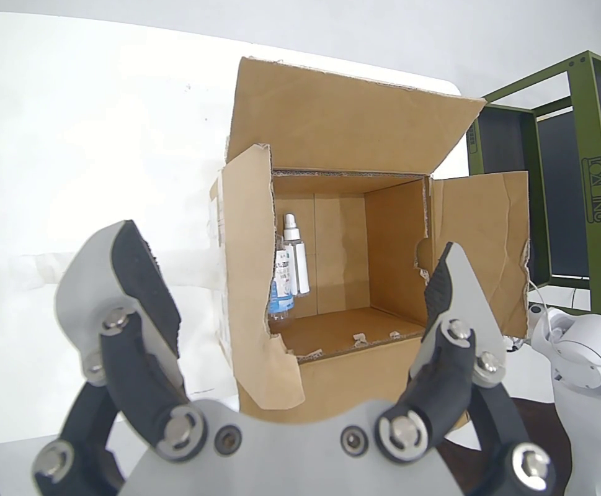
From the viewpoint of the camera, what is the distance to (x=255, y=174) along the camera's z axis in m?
0.233

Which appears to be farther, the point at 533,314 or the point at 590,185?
the point at 590,185

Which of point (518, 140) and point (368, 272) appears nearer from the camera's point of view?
point (368, 272)

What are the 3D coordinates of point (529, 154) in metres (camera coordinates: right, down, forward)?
(0.857, -0.348, 1.068)

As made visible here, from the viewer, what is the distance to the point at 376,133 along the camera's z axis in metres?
0.338

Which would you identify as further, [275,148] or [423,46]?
[423,46]

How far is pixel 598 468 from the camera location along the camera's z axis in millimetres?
428

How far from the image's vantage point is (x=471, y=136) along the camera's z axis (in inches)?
37.34

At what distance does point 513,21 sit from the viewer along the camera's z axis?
1.731 m

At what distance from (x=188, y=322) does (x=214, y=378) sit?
102 millimetres

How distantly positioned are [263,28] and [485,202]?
112.7 cm

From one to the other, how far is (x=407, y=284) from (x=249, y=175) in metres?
0.350

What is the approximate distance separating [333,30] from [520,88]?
0.812 metres

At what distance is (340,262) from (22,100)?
0.547 meters

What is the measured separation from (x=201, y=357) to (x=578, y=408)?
600mm

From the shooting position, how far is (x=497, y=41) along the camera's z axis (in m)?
1.658

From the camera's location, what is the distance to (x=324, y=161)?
0.354 m

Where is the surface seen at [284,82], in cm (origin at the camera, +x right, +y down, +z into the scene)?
(-1.4, -14.7, 25.4)

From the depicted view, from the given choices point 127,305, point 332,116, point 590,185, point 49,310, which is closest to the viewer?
point 127,305

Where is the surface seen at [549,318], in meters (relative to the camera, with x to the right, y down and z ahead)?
(0.411, 0.116, 0.484)

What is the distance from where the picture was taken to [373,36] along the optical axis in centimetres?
130.4

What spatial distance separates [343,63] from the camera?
561mm

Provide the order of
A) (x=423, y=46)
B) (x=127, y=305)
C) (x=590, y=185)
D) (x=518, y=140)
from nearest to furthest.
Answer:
(x=127, y=305), (x=590, y=185), (x=518, y=140), (x=423, y=46)
